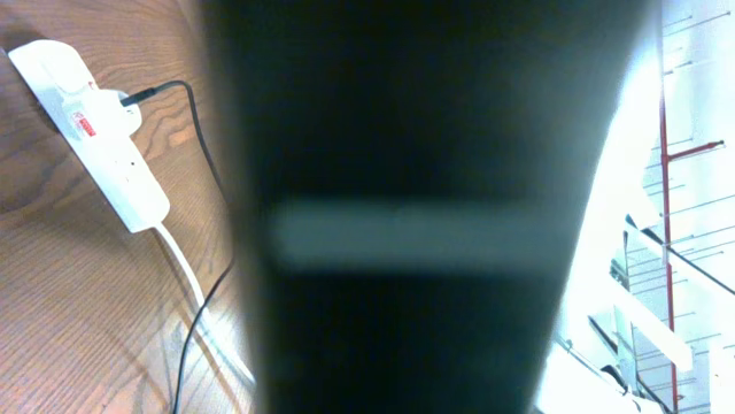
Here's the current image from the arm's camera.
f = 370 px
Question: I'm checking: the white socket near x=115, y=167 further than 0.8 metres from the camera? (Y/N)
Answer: N

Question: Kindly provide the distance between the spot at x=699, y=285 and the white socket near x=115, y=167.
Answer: 4.2 metres

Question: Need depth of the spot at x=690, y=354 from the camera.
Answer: 3.0 metres

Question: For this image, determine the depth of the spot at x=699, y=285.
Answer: 3.1 metres

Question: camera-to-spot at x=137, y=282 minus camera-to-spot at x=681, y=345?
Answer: -2.7 metres

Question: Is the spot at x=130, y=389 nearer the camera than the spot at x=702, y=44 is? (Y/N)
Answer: Y

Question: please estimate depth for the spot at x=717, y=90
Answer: 2.7 metres

